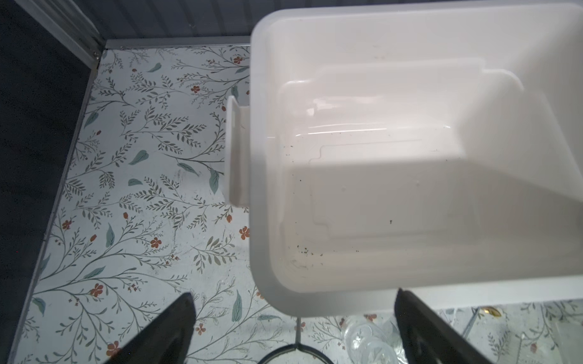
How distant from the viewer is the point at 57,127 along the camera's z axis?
0.388 m

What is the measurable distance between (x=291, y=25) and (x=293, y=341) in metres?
0.333

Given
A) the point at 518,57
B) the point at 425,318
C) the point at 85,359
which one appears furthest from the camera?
the point at 85,359

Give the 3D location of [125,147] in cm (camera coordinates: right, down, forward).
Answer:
(-27.0, -5.3, 35.4)

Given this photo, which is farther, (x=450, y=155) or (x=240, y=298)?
(x=450, y=155)

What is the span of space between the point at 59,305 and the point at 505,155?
0.622 meters

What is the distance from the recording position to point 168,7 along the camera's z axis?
0.391 m

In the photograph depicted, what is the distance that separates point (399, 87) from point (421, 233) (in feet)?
0.627

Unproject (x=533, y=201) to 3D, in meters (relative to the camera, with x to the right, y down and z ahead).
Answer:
(0.289, 0.022, 0.249)

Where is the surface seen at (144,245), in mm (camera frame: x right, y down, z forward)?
(-210, 85, 309)

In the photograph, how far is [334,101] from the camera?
28.6 centimetres

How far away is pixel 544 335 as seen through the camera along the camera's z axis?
0.866ft

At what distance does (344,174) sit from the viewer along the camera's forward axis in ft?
1.080

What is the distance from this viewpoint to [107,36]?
441mm

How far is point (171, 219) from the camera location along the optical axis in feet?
1.047

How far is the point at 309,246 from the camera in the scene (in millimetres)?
302

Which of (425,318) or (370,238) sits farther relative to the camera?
(370,238)

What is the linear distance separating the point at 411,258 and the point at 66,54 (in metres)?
0.680

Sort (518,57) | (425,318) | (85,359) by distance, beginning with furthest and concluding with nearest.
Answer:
(85,359) → (518,57) → (425,318)

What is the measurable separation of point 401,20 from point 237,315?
36.3 cm

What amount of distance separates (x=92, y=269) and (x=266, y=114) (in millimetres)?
333

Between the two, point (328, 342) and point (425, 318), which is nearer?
point (425, 318)

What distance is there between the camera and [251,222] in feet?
0.474
